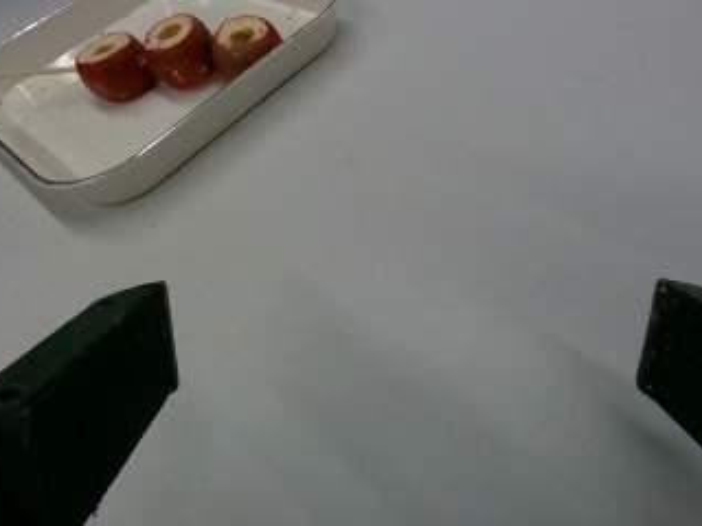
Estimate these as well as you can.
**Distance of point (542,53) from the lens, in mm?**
The depth is 180 millimetres.

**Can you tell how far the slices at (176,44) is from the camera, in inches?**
That's 7.9 inches.

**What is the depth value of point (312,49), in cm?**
About 20.0 centimetres from the camera.

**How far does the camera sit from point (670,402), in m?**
Point (670,402) sits about 0.080 metres away.

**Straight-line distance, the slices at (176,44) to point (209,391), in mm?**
The distance is about 149 millimetres.

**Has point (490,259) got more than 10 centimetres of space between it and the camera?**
yes

